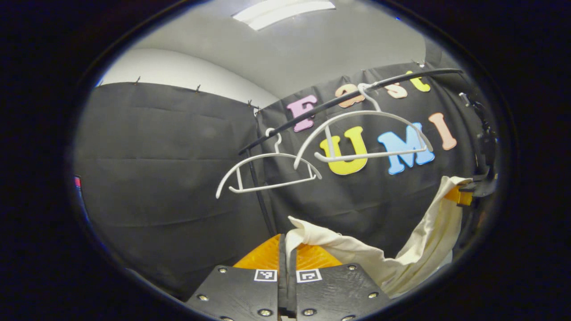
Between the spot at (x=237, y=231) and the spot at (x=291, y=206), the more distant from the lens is the spot at (x=291, y=206).
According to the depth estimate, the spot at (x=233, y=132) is 119 cm from the camera.
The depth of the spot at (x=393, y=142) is 75 cm.
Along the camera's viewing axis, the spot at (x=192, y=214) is 63 cm out.
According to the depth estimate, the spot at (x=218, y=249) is 64 cm from the camera.
